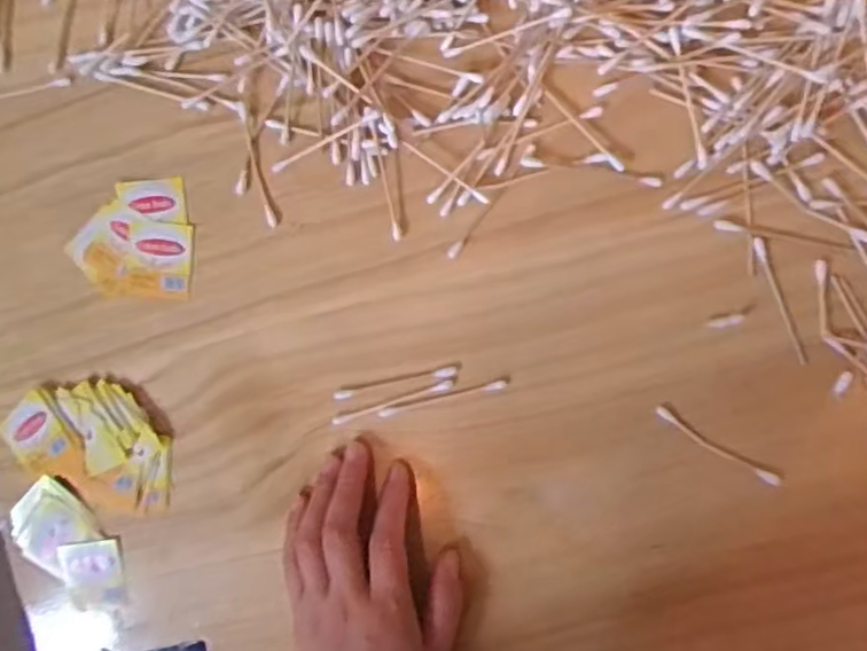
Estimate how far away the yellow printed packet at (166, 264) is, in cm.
41.5
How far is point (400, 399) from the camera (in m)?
0.397
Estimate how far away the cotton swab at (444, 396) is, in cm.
39.6
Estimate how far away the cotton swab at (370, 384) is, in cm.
40.0
